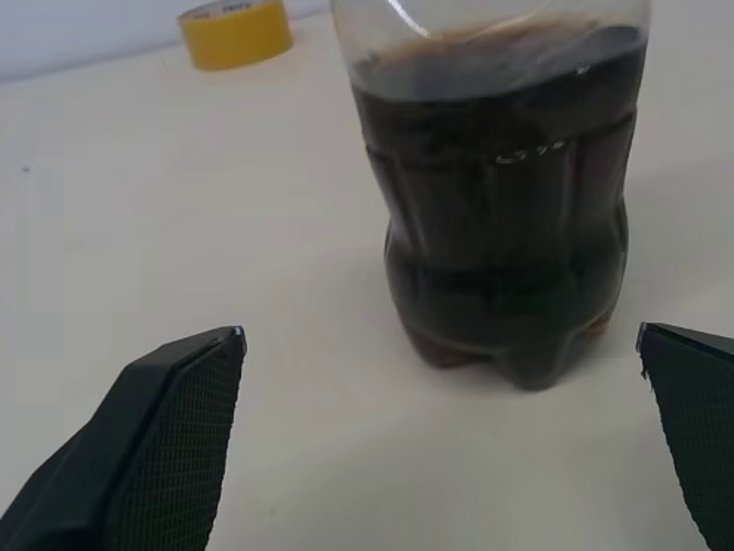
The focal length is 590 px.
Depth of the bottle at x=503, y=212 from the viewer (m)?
approx. 0.124 m
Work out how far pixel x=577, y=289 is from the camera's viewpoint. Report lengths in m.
approx. 0.136 m
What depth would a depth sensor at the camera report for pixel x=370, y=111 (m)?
approx. 0.123 m
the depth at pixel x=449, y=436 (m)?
approx. 0.144 m
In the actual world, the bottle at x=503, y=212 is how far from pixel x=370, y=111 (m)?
approx. 0.035 m
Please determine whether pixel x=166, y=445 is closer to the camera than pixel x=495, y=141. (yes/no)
yes
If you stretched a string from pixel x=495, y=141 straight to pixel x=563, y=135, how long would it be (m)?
approx. 0.014 m
